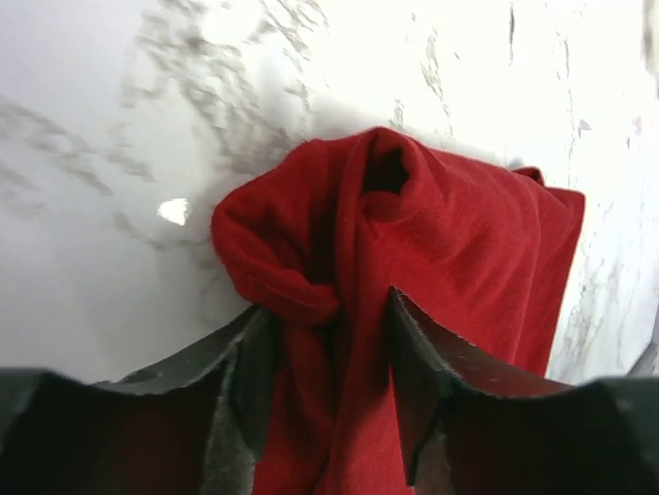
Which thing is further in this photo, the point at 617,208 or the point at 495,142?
the point at 617,208

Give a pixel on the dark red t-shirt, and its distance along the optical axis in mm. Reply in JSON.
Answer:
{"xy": [432, 228], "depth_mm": 145}

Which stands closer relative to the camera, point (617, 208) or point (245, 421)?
point (245, 421)

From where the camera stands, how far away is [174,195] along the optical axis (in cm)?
12.0

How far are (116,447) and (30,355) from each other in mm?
79

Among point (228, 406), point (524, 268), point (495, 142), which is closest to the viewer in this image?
point (228, 406)

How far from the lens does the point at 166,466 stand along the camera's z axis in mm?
58

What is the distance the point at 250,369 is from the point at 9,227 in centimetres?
6.7

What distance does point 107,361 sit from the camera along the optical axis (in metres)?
0.117

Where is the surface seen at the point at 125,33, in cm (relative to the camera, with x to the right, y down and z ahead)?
(-5.5, -5.6, 10.4)

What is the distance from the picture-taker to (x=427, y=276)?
0.162 meters

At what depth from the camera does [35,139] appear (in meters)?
0.096

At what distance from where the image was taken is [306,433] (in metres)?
0.140

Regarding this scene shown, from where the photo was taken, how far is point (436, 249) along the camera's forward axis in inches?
6.13

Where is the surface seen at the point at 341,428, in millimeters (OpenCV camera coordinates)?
(2, 58, 129)

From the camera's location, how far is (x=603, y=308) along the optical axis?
1.471ft

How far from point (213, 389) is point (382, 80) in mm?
139

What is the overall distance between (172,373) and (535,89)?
0.265 meters
